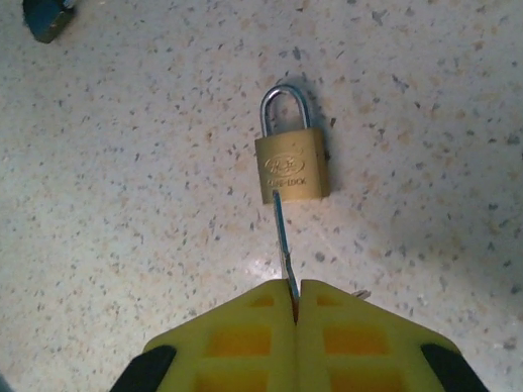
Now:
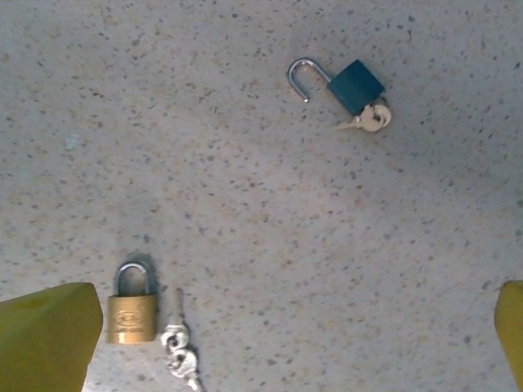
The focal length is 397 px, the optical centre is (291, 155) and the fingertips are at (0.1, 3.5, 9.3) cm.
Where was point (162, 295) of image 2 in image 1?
[330, 133]
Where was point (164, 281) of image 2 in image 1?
[330, 111]
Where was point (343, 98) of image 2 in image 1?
out of view
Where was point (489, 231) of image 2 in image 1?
out of view
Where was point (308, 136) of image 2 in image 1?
out of view
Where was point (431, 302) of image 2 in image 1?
out of view
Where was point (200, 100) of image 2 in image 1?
out of view
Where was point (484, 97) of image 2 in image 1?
out of view
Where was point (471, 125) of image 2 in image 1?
out of view
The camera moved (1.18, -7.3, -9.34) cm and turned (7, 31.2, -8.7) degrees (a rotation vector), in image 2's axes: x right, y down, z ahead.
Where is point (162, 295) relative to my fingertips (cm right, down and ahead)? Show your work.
Match in image 1: (330, 133)
Lens distortion: small
Corrected for the turn = (330, 133) rotated by (-7, -31.2, 8.7) degrees = (101, 172)
Parallax in y = 172 − 295 = -123 px
Pixels from centre = 172 − 155 = 17 px
Depth = (focal length × move down − pixels from centre × move ahead) ÷ parallax = (397 × (-7.3) − 17 × (-9.34)) ÷ (-123) = (-2898.1 − (-158.78)) ÷ (-123) = -2739.32 ÷ (-123) = 22.3 cm
Right of the camera = (x − centre x) × depth ÷ focal length = (162 − 291) × 22.3 ÷ 397 = -7.2 cm
Down from the camera = (y − centre y) × depth ÷ focal length = (295 − 155) × 22.3 ÷ 397 = 7.9 cm
From the fingertips = (right, down, depth) − fingertips = (-7.2, 7.9, 22.3) − (0.1, 3.5, 9.3) = (-7.3, 4.4, 13.0) cm
Between the fingers? no
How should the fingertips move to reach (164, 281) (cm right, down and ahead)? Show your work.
Match in image 1: (330, 111)
Lens distortion: small
Corrected for the turn = (330, 111) rotated by (-7, -31.2, 8.7) degrees = (105, 148)
Parallax in y = 148 − 281 = -133 px
Pixels from centre = 148 − 155 = -7 px
Depth = (focal length × move down − pixels from centre × move ahead) ÷ parallax = (397 × (-7.3) − (-7) × (-9.34)) ÷ (-133) = (-2898.1 − 65.38) ÷ (-133) = -2963.48 ÷ (-133) = 22.3 cm
Right of the camera = (x − centre x) × depth ÷ focal length = (164 − 291) × 22.3 ÷ 397 = -7.1 cm
Down from the camera = (y − centre y) × depth ÷ focal length = (281 − 155) × 22.3 ÷ 397 = 7.1 cm
From the fingertips = (right, down, depth) − fingertips = (-7.1, 7.1, 22.3) − (0.1, 3.5, 9.3) = (-7.2, 3.6, 13.0) cm
Between the fingers? no
